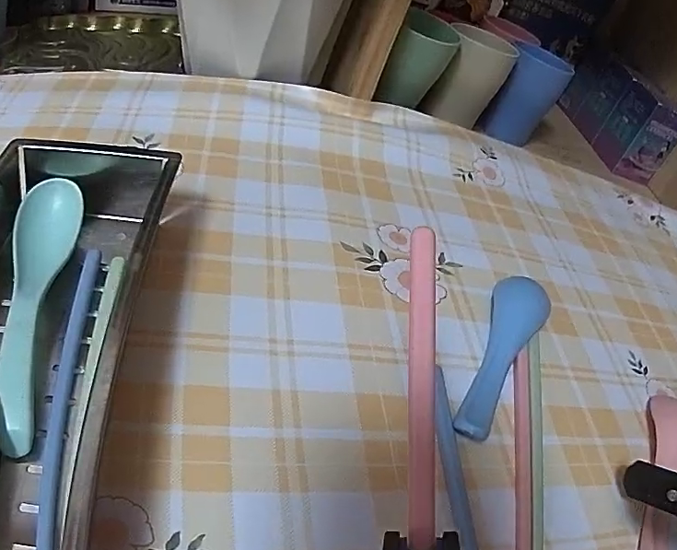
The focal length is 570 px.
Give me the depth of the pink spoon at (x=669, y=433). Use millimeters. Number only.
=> 271
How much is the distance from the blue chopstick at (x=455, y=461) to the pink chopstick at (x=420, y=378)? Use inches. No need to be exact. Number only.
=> 4
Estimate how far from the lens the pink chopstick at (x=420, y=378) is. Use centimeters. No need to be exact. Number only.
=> 14
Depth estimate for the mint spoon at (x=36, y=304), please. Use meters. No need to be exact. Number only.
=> 0.22
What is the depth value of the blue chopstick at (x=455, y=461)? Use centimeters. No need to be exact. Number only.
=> 23
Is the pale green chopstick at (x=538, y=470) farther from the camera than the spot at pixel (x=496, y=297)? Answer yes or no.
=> No
